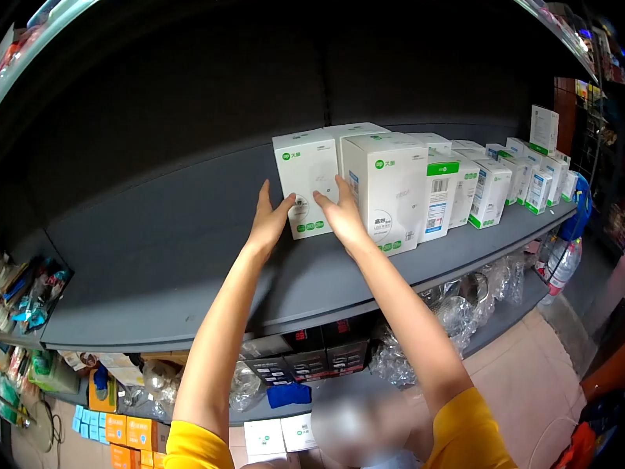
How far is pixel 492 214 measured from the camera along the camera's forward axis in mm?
422

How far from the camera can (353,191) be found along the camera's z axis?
0.383m

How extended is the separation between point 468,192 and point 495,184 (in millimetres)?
67

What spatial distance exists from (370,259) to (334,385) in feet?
1.604

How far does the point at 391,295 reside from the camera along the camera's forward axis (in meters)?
0.272

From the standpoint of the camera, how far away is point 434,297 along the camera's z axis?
0.583m

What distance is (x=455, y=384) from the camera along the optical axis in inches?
7.10

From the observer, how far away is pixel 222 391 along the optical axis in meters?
0.202

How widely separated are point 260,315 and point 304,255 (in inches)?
5.62

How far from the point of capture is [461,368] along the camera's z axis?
0.627 feet

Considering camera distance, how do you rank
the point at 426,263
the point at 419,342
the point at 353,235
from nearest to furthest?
1. the point at 419,342
2. the point at 353,235
3. the point at 426,263

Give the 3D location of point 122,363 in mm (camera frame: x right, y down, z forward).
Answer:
(-596, 412, 500)

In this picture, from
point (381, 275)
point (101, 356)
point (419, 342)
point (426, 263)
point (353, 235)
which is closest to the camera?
point (419, 342)

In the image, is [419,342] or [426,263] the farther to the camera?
[426,263]

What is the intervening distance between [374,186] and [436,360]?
0.238m

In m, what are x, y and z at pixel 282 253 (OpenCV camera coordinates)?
(-0.057, 0.036, 0.460)

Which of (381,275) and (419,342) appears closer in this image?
(419,342)

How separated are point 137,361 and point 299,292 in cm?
61.9

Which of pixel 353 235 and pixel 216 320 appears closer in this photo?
pixel 216 320

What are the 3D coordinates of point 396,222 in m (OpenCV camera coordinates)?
(0.136, -0.019, 0.373)

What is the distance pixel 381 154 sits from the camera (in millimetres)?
304

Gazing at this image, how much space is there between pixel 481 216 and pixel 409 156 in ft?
0.865

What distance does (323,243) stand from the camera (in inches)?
18.20
